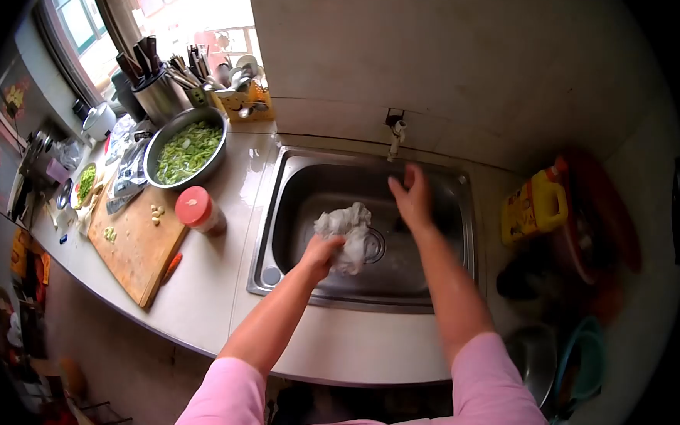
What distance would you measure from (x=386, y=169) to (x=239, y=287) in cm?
50.7

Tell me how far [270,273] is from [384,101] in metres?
0.461

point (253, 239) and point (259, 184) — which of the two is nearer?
point (253, 239)

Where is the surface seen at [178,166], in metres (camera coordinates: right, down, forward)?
(-0.428, -0.123, 0.512)

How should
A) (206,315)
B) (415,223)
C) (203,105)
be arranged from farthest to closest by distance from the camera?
1. (203,105)
2. (206,315)
3. (415,223)

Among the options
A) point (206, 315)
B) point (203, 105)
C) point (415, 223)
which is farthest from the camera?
point (203, 105)

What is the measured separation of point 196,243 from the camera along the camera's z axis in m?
0.487

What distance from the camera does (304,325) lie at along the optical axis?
442 millimetres

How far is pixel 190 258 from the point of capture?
475mm

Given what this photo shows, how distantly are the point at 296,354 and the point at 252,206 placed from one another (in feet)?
1.155

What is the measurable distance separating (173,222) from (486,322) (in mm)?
681

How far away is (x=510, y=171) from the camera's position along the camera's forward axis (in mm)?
661

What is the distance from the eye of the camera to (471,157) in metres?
0.619

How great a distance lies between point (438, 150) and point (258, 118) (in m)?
0.530

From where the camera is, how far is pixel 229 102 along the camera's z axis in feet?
1.824

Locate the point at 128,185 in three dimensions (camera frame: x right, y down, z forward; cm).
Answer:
(-60.5, -7.8, 47.3)

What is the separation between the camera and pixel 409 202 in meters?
0.384

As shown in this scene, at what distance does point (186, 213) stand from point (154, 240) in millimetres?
201

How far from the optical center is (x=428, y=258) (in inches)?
13.23

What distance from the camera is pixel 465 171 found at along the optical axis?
625mm

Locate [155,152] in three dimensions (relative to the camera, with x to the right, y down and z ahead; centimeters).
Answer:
(-52.7, -17.5, 51.1)

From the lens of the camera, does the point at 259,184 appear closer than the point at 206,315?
No

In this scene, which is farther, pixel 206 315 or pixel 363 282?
pixel 363 282
